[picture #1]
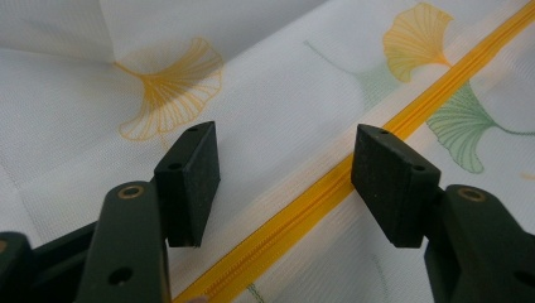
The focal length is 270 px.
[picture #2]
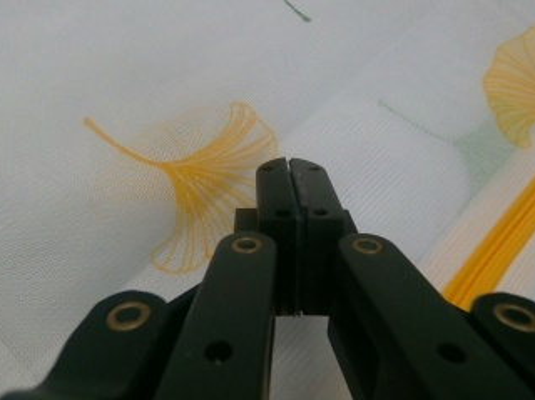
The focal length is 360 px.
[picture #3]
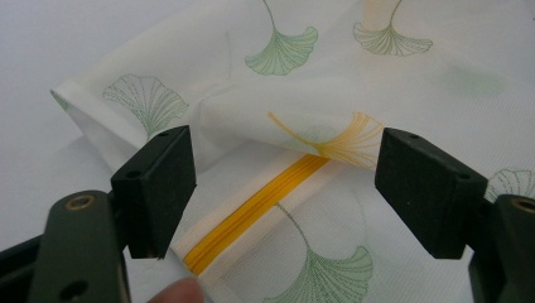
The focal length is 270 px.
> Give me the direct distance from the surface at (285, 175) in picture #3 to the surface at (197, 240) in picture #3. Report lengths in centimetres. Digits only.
6.0
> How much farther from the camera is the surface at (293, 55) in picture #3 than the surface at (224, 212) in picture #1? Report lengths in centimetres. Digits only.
7.4
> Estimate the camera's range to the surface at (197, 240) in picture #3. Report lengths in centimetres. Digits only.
14.1
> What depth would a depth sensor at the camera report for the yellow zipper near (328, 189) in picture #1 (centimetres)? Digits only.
13.3
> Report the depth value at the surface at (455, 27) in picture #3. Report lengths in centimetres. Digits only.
22.5
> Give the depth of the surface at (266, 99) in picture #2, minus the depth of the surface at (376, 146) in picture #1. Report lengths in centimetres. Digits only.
3.9
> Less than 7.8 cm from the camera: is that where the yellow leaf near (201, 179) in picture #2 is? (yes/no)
no
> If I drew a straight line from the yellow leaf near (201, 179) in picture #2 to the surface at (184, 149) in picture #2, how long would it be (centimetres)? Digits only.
1.2
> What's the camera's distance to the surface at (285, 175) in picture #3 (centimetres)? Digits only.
16.0
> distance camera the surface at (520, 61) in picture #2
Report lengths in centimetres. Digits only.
14.9
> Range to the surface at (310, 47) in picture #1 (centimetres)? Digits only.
16.3
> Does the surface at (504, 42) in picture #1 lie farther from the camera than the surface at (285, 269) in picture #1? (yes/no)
yes
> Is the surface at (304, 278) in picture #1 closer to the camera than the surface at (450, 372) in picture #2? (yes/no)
no
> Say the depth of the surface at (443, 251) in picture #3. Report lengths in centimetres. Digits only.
7.4
